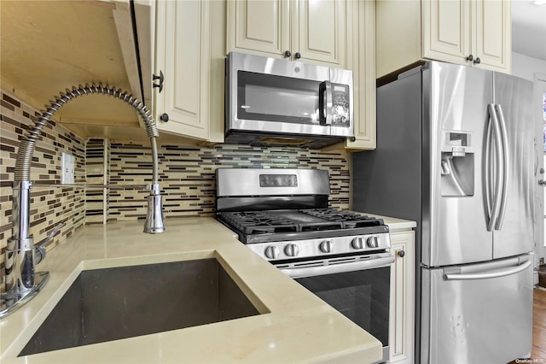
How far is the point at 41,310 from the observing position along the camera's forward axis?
520 mm

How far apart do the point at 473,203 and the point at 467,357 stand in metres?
0.85

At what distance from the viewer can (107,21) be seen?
395mm

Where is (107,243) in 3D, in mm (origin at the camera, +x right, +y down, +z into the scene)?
(-598, 221, 1062)

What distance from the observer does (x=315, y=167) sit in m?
2.15

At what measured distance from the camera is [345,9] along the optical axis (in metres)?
1.89

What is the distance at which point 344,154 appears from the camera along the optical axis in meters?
2.26

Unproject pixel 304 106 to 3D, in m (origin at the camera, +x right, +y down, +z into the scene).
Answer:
(0.19, -0.45, 1.73)

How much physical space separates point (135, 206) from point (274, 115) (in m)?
0.95

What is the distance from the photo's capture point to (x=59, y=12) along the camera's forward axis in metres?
0.37

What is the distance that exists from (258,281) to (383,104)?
165 cm

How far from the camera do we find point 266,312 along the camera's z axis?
21.2 inches

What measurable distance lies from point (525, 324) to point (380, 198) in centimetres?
116

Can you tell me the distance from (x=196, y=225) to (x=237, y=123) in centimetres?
57

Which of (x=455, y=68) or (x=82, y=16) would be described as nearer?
(x=82, y=16)

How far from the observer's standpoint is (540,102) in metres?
3.28

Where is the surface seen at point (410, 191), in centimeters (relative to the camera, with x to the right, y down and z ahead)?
(80, 6, 171)

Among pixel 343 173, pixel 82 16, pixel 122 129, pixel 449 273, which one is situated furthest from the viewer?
pixel 343 173

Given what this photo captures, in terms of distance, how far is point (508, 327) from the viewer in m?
1.74

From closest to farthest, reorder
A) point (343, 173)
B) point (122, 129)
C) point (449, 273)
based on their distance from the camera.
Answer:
point (122, 129)
point (449, 273)
point (343, 173)

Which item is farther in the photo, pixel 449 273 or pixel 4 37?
pixel 449 273

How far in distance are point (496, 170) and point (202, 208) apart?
5.72 feet

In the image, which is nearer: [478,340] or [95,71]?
[95,71]
